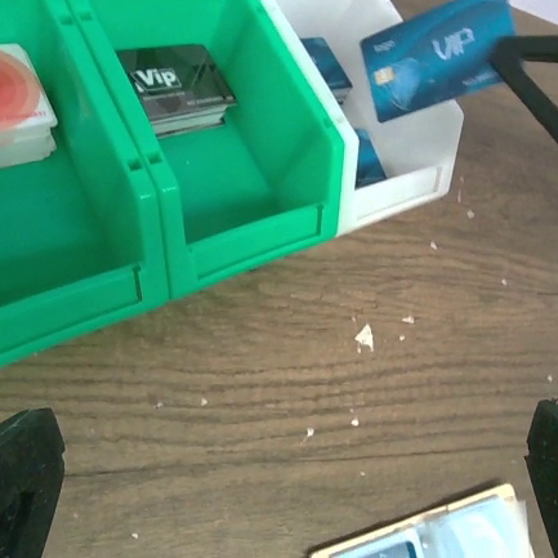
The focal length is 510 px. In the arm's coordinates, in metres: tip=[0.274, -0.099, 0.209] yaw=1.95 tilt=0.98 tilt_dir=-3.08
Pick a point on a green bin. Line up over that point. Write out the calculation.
Green bin: pixel (249, 187)
Spot straight below the gripper: (134, 484)
Gap right in the image ≈ 0.053 m
Gap up in the image ≈ 0.191 m
Image right, in the arm's axes = (cos(yaw), sin(yaw)) = (cos(1.95), sin(1.95)) = (-0.370, 0.929)
Image up, in the arm's axes = (-sin(yaw), cos(yaw)) = (-0.929, -0.370)
Move = gap right × image right + gap up × image up = 0.053 × (-0.370, 0.929) + 0.191 × (-0.929, -0.370) = (-0.197, -0.021) m
Goal = tip + move = (0.274, -0.099) + (-0.197, -0.021) = (0.077, -0.120) m
Distance to move = √((-0.197)² + (-0.021)²) = 0.198 m
Already lined up (within 0.02 m)? 0.198 ≥ 0.02, so no
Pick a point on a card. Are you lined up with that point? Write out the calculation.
Card: pixel (425, 61)
Spot straight below the gripper: (134, 484)
Gap right in the image ≈ 0.114 m
Gap up in the image ≈ 0.217 m
Image right, in the arm's axes = (cos(yaw), sin(yaw)) = (cos(1.95), sin(1.95)) = (-0.370, 0.929)
Image up, in the arm's axes = (-sin(yaw), cos(yaw)) = (-0.929, -0.370)
Move = gap right × image right + gap up × image up = 0.114 × (-0.370, 0.929) + 0.217 × (-0.929, -0.370) = (-0.244, 0.026) m
Goal = tip + move = (0.274, -0.099) + (-0.244, 0.026) = (0.030, -0.073) m
Distance to move = √((-0.244)² + 0.026²) = 0.245 m
Lined up (within 0.02 m)? 0.245 ≥ 0.02, so no
